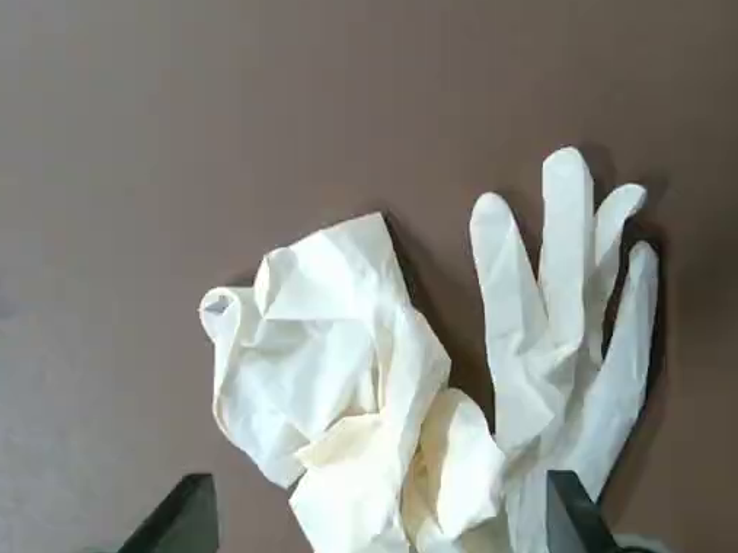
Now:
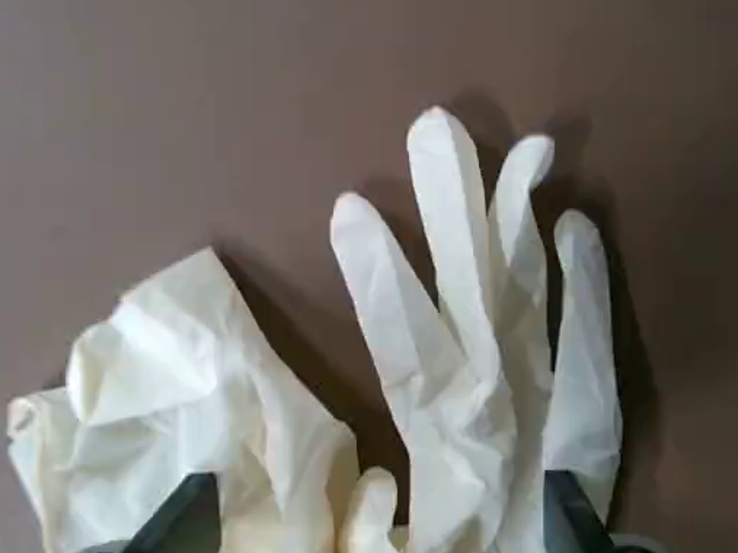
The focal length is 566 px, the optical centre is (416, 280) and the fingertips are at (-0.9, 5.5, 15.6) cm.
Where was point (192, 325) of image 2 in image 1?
[364, 264]
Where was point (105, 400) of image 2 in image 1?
[278, 304]
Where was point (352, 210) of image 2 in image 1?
[492, 205]
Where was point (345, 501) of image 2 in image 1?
[442, 411]
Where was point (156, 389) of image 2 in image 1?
[316, 304]
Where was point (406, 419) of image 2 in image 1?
[500, 361]
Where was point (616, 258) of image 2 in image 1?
[663, 279]
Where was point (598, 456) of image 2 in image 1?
[623, 416]
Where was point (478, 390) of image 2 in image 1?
[557, 351]
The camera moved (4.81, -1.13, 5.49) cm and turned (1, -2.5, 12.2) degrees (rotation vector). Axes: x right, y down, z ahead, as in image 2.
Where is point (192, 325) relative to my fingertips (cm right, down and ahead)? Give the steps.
Same point in image 1: (364, 264)
Lens distortion: small
Without the rotation = (364, 264) rotated by (-1, 2.5, -12.2) degrees = (387, 283)
Shift in x = 387 - 192 = 195 px
Pixels from centre = 387 - 416 = -29 px
Depth = (focal length * move right - pixels from centre * move ahead) / shift = (566 * 4.81 - (-29) * 5.49) / 195 = (2722.46 - (-159.21)) / 195 = 2881.67 / 195 = 14.8 cm
Right of the camera = (x - centre x) * depth / focal length = (192 - 416) * 14.8 / 566 = -5.9 cm
Down from the camera = (y - centre y) * depth / focal length = (325 - 280) * 14.8 / 566 = 1.2 cm
From the fingertips = (right, down, depth) - fingertips = (-5.9, 1.2, 14.8) - (-0.9, 5.5, 15.6) = (-5.0, -4.3, -0.8) cm
If I closed now, would that point be between the fingertips? no
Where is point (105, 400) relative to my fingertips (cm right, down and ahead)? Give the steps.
Same point in image 1: (278, 304)
Lens distortion: small
Without the rotation = (278, 304) rotated by (-1, 2.5, -12.2) degrees = (313, 339)
Shift in x = 313 - 105 = 208 px
Pixels from centre = 313 - 416 = -103 px
Depth = (focal length * move right - pixels from centre * move ahead) / shift = (566 * 4.81 - (-103) * 5.49) / 208 = (2722.46 - (-565.47)) / 208 = 3287.93 / 208 = 15.8 cm
Right of the camera = (x - centre x) * depth / focal length = (105 - 416) * 15.8 / 566 = -8.7 cm
Down from the camera = (y - centre y) * depth / focal length = (400 - 280) * 15.8 / 566 = 3.3 cm
From the fingertips = (right, down, depth) - fingertips = (-8.7, 3.3, 15.8) - (-0.9, 5.5, 15.6) = (-7.8, -2.2, 0.2) cm
If I closed now, would that point be between the fingertips? no
